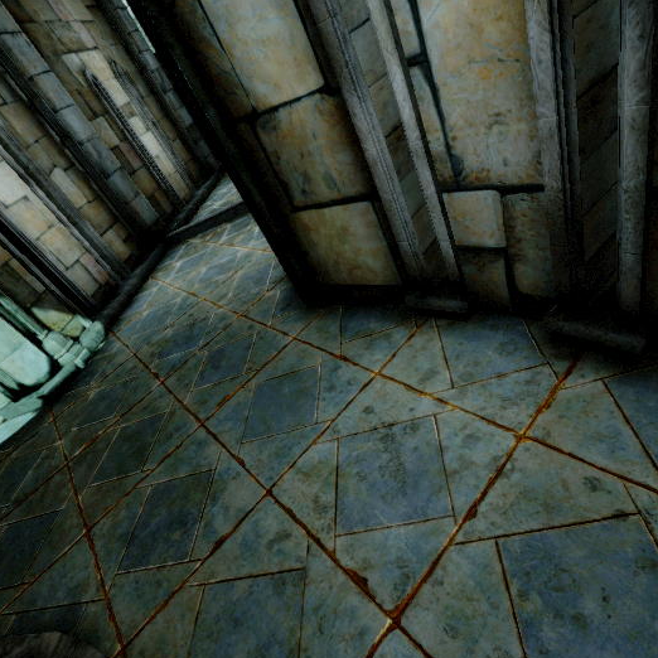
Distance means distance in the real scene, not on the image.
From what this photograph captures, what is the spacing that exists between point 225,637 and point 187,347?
2.67 m

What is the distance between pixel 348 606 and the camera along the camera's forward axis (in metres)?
1.55

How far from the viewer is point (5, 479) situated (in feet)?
11.4

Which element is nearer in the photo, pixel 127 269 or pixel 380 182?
pixel 380 182

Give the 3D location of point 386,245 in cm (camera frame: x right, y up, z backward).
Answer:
(37, 53, -263)

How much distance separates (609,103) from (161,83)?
950 cm

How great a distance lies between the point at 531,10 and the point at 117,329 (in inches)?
200

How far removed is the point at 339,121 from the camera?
221cm

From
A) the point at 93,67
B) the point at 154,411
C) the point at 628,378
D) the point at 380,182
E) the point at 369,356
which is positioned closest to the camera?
the point at 628,378

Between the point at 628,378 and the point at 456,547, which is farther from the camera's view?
the point at 628,378

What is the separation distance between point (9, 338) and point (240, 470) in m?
3.28

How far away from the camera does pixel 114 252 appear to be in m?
6.04

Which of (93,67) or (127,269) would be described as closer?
(127,269)

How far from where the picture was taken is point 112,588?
6.92 feet

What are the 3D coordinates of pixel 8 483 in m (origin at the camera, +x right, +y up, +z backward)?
(-2.72, -1.32, -3.41)

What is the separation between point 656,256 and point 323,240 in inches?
75.1

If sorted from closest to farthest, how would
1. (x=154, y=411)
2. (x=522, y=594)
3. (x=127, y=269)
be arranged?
(x=522, y=594) < (x=154, y=411) < (x=127, y=269)

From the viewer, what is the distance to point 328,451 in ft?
7.17

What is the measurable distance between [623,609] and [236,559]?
1.58m

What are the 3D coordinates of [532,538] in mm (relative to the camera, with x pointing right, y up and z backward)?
(765, -791, -1454)

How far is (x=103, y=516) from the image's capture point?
8.45 feet

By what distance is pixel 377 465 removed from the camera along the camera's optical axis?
6.51 ft

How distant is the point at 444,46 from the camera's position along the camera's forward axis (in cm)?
166
